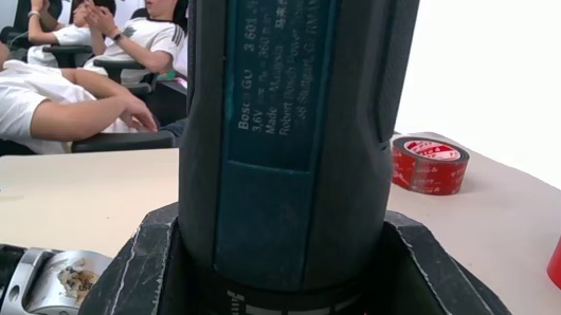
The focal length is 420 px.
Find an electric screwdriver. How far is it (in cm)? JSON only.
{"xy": [299, 65], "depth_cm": 5.7}
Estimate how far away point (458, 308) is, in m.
0.06
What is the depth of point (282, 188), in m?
0.06
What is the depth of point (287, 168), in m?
0.06
